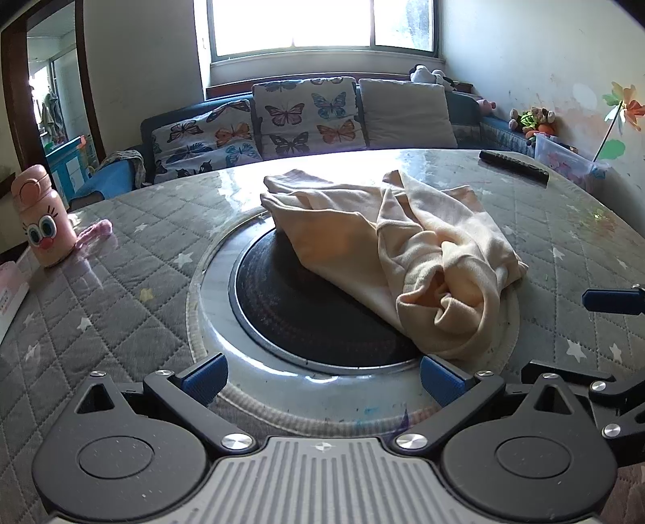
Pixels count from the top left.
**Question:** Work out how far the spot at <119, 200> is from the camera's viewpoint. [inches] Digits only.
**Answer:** 18

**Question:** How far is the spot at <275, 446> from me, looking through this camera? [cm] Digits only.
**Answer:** 6

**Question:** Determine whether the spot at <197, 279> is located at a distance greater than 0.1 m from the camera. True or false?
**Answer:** true

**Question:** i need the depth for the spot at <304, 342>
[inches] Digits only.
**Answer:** 9

